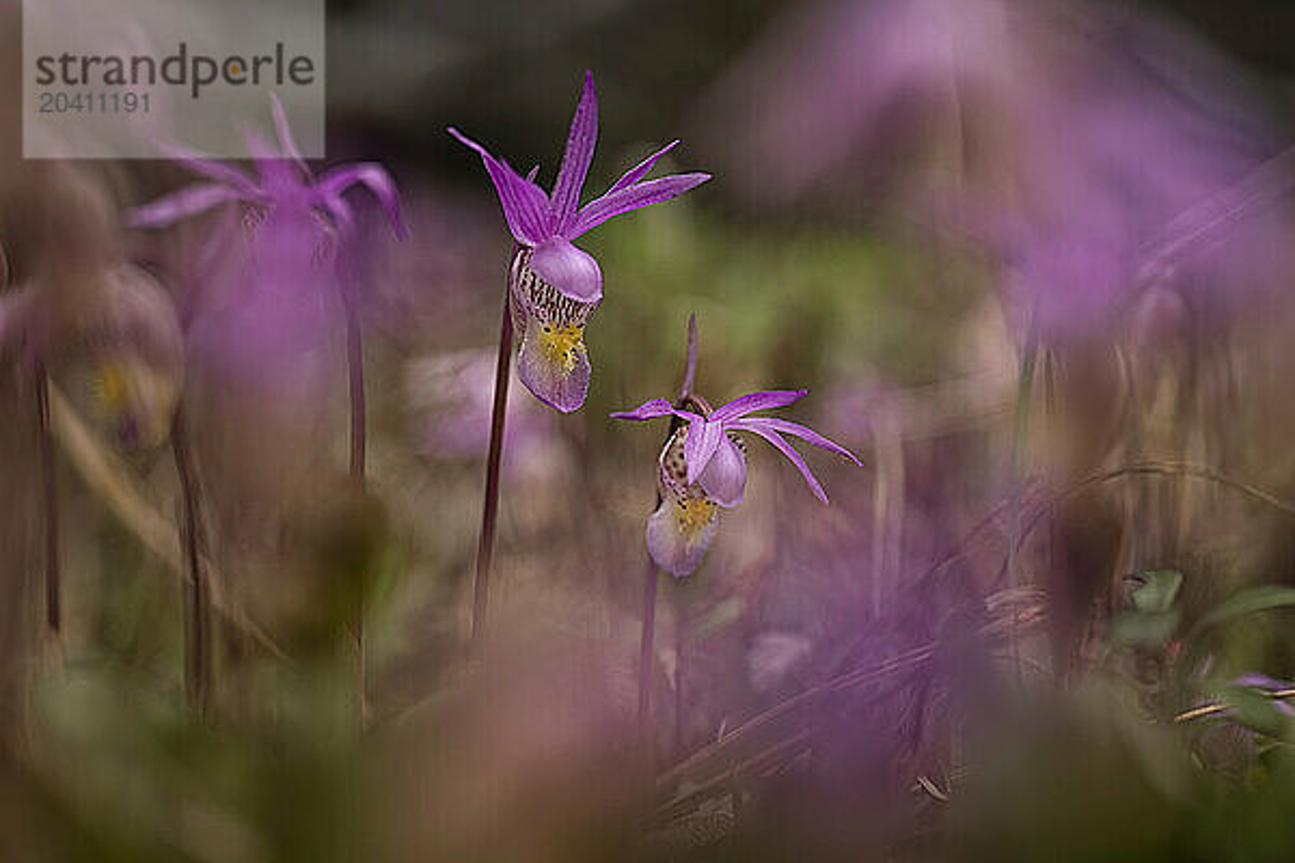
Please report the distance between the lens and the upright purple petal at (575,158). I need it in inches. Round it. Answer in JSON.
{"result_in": 11}

